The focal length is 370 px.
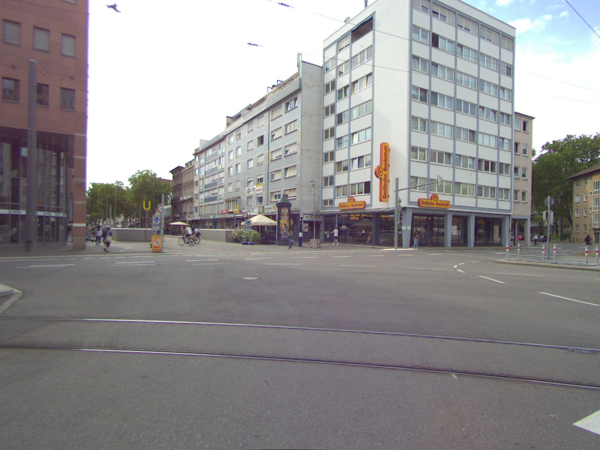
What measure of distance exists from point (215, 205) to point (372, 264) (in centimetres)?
6210

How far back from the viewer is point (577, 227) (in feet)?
241

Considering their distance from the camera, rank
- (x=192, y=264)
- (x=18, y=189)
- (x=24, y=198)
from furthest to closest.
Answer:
(x=18, y=189)
(x=24, y=198)
(x=192, y=264)

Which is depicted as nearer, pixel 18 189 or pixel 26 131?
pixel 26 131

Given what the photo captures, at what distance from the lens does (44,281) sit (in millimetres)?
8731

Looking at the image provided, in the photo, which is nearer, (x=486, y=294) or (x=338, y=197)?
(x=486, y=294)

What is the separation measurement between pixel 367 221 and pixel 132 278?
130ft

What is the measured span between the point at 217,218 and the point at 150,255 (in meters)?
56.2

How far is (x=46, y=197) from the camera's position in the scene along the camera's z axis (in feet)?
82.2

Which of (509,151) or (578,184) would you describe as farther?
(578,184)

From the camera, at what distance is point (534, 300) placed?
308 inches

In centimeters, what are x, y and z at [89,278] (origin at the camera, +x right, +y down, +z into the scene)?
(-547, 134, 942)

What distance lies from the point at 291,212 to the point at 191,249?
2552 centimetres

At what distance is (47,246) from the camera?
2108 centimetres

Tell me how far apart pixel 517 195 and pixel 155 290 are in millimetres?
48902

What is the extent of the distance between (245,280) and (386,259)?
9.45 meters

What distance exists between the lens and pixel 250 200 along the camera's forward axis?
191 feet

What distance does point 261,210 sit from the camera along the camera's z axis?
172 feet

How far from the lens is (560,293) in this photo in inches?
343

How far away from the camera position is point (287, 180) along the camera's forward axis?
4815cm

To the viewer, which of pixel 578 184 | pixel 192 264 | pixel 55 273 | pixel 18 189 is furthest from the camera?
pixel 578 184

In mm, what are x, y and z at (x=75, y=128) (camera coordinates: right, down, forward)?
(-13840, -5697, 22418)

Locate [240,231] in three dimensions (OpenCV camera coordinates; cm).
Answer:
(-702, 80, 4337)
